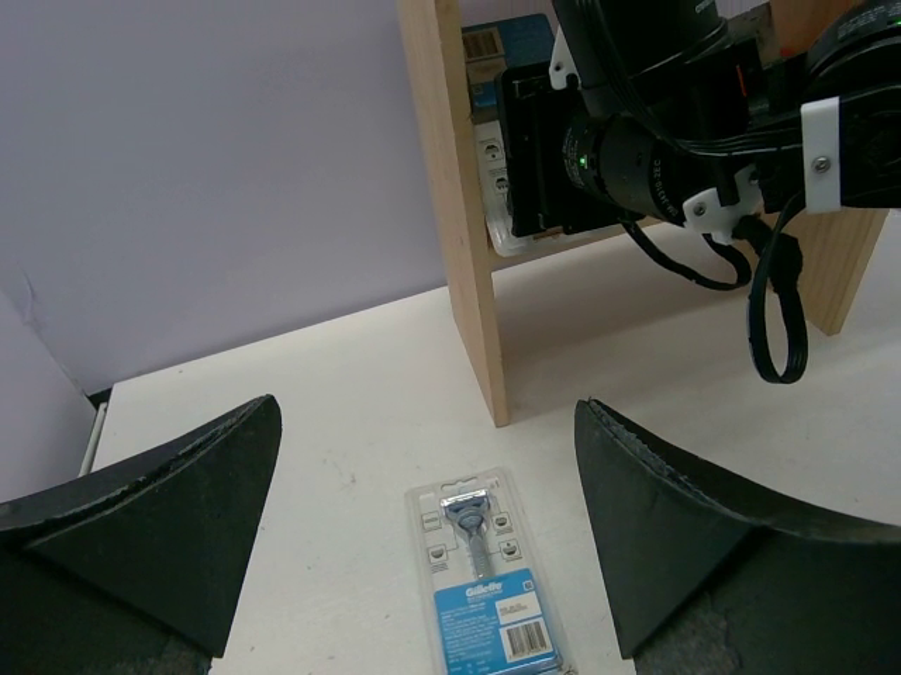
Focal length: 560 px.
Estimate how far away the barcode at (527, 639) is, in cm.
42.3
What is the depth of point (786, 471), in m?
0.491
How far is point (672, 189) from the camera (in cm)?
23.4
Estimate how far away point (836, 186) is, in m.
0.190
